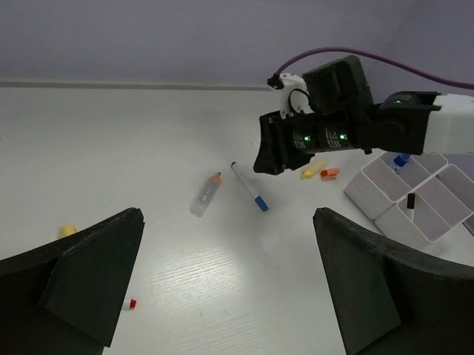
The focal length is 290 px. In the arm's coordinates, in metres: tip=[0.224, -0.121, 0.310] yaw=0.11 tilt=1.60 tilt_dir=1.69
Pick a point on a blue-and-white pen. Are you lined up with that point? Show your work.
Blue-and-white pen: at (235, 168)
Going straight down, the gripper lands at: (171, 342)
Offset right in the image ~ 0.081 m
Offset up in the image ~ 0.319 m
Image right, in the arm's axes = (cos(yaw), sin(yaw)) = (cos(0.11), sin(0.11)) = (0.994, 0.110)
Image up, in the arm's axes = (-sin(yaw), cos(yaw)) = (-0.110, 0.994)
Move = offset right * image right + offset up * image up = 0.081 * (0.994, 0.110) + 0.319 * (-0.110, 0.994) = (0.045, 0.326) m
New position = tip + move = (0.224, -0.121) + (0.045, 0.326) = (0.269, 0.205) m
Distance to move = sqrt(0.045**2 + 0.326**2) = 0.329 m
Lined up (within 0.02 m)? 0.329 >= 0.02, so no
